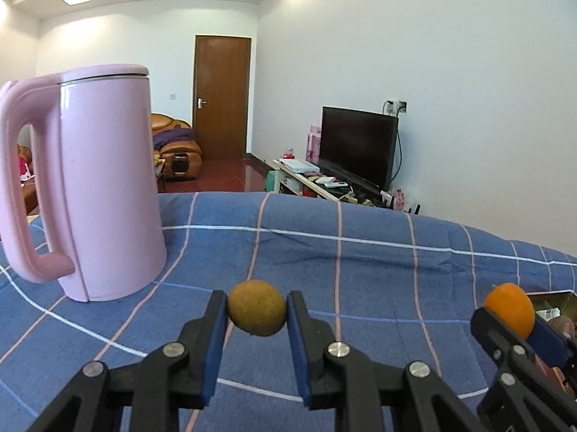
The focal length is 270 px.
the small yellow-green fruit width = 2.5 cm
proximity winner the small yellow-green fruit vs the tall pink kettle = The small yellow-green fruit
